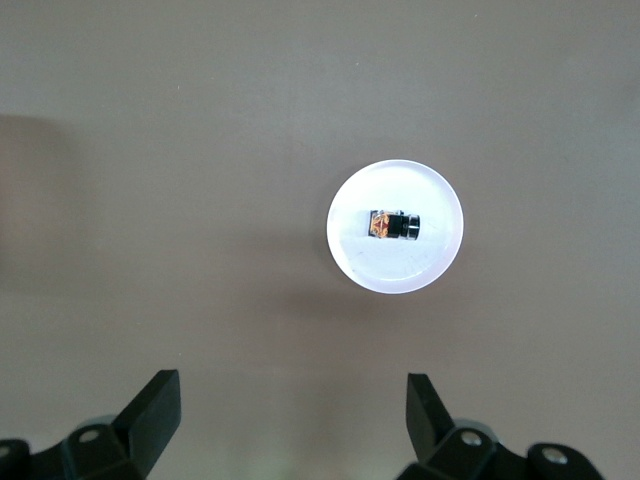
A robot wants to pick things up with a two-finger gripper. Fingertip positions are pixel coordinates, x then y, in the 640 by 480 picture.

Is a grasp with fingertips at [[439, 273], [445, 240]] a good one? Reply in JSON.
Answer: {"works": false, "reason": "too_narrow"}

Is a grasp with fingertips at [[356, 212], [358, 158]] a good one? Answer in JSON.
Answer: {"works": false, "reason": "slips"}

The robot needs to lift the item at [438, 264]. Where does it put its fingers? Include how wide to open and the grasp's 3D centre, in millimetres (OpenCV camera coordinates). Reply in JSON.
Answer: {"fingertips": [[359, 161], [372, 199]], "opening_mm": 54, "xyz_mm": [58, -83, 524]}

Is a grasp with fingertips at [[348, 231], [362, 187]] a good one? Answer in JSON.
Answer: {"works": false, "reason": "misses"}

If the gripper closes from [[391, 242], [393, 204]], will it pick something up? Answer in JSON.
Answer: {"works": true}

